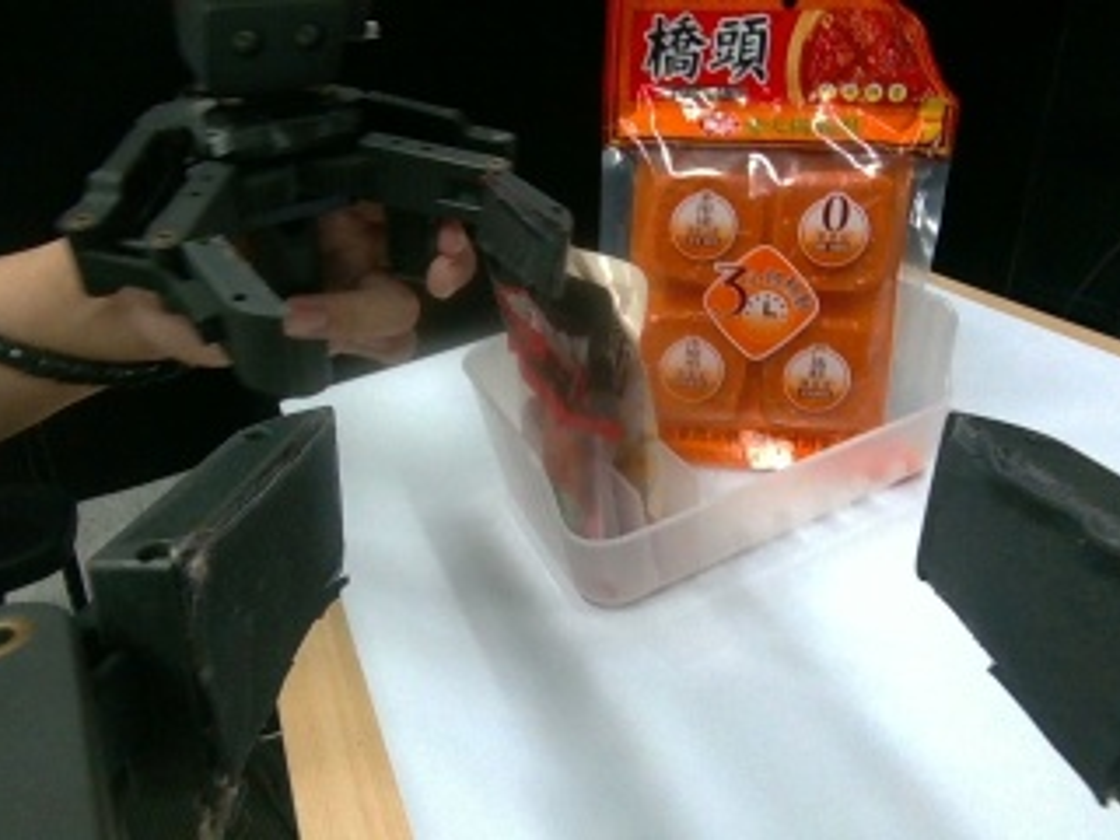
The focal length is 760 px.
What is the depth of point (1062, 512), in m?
0.065
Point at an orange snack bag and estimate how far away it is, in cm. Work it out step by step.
Position in the image: (782, 99)
Opposite edges: (607, 228), (929, 237)
Size in the image = sqrt((929 - 607)^2 + (237 - 228)^2) = 322 px
True size ≈ 17.3 cm
Distance from the camera = focal length * true size / size in the image = 760 * 17.3 / 322 = 40.8 cm
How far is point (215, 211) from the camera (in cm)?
20.1
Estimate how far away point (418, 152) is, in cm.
23.5
